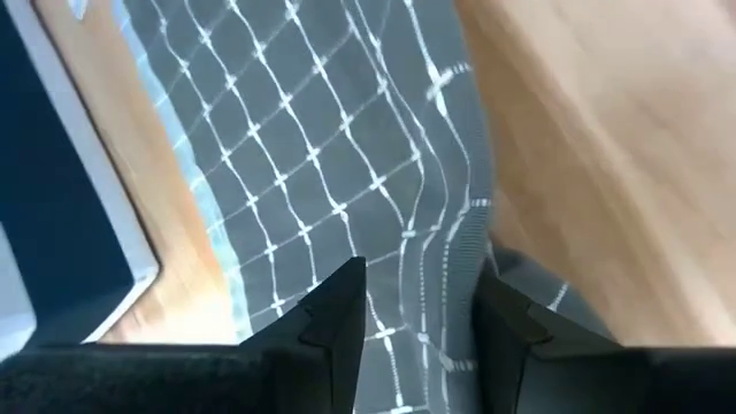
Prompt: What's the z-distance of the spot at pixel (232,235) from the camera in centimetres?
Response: About 26.6 centimeters

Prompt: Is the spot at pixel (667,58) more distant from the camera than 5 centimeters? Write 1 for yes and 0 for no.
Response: 1

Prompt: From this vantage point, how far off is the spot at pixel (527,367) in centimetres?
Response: About 6.0 centimeters

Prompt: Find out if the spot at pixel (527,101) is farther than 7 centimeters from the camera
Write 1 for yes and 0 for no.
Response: 1

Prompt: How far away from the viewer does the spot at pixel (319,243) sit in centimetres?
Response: About 22.6 centimeters

